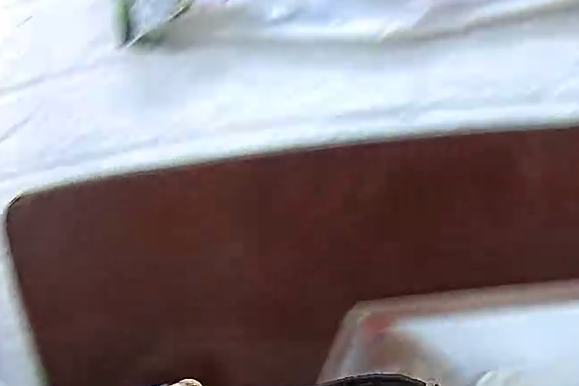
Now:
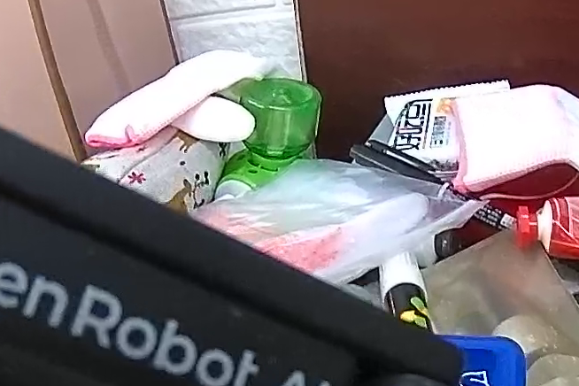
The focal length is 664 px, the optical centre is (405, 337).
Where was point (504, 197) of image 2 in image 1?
out of view
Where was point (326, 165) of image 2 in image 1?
out of view
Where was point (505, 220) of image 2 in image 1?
out of view
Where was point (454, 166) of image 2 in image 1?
out of view
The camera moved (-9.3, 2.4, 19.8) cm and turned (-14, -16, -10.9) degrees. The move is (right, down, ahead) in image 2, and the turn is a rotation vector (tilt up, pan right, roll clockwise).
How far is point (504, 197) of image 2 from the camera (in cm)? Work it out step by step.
Match in image 1: out of view, so can't triangulate
Estimated depth ≈ 28.6 cm
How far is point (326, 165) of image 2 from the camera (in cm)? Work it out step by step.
Match in image 1: out of view, so can't triangulate
Estimated depth ≈ 33.3 cm
